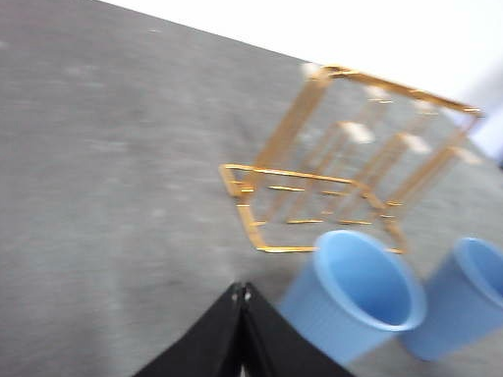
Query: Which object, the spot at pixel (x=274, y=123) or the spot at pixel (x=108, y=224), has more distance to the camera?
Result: the spot at pixel (x=274, y=123)
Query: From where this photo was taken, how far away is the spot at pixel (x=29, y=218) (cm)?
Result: 34.0 centimetres
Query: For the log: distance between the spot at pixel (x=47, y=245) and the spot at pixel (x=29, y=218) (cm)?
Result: 2.9 centimetres
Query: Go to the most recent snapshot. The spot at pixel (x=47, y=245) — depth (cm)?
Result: 33.0 centimetres
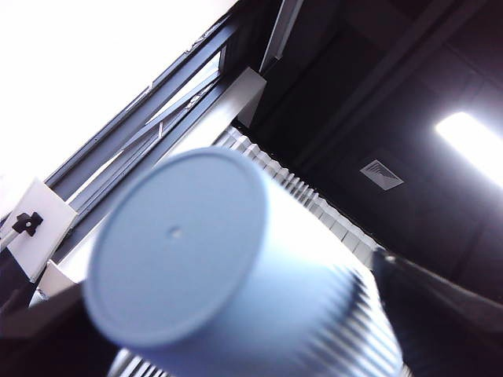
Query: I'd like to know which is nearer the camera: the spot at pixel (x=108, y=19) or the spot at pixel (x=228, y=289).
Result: the spot at pixel (x=228, y=289)
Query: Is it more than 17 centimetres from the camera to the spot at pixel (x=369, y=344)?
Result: no
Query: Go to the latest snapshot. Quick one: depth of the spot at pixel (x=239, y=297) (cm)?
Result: 7.0 centimetres
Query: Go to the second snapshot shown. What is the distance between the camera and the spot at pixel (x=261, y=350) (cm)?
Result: 7.6 centimetres
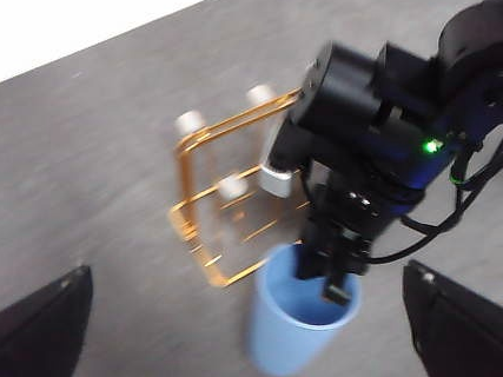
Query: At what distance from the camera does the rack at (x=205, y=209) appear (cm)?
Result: 65.7 centimetres
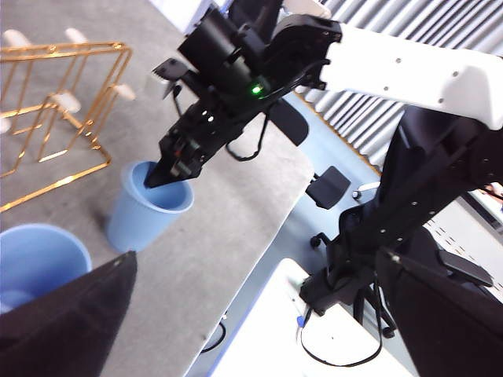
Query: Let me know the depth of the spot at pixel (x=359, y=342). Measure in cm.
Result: 65.6 centimetres
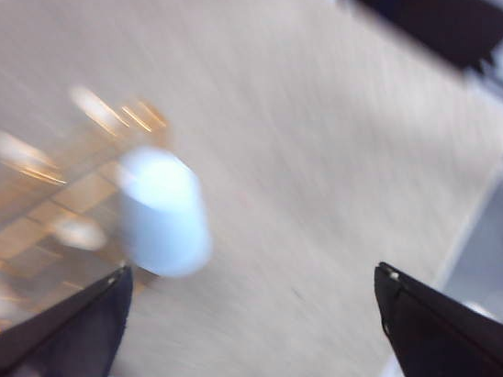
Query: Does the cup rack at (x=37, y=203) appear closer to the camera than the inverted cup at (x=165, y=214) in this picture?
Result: no
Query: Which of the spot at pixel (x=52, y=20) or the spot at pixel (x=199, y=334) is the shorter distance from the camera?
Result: the spot at pixel (x=199, y=334)
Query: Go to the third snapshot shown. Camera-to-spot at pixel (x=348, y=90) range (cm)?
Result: 34.2 centimetres
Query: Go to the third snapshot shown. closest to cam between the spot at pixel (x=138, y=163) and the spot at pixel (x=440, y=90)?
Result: the spot at pixel (x=440, y=90)
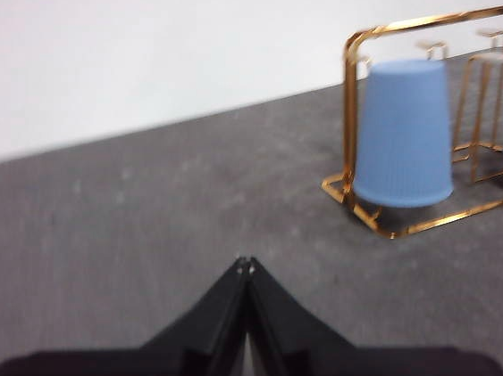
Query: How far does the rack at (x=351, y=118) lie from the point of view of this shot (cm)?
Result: 37.2 centimetres
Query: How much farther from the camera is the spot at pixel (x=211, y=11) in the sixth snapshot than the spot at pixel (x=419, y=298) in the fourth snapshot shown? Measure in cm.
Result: 59.4 centimetres
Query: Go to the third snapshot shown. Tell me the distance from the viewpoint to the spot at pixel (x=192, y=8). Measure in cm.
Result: 92.1 centimetres
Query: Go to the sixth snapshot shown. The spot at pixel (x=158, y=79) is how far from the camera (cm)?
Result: 70.9 centimetres
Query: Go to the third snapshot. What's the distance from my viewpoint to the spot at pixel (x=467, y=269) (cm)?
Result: 59.6 centimetres
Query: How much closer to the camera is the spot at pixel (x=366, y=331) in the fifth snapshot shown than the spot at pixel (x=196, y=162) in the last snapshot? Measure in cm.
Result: 7.5 centimetres
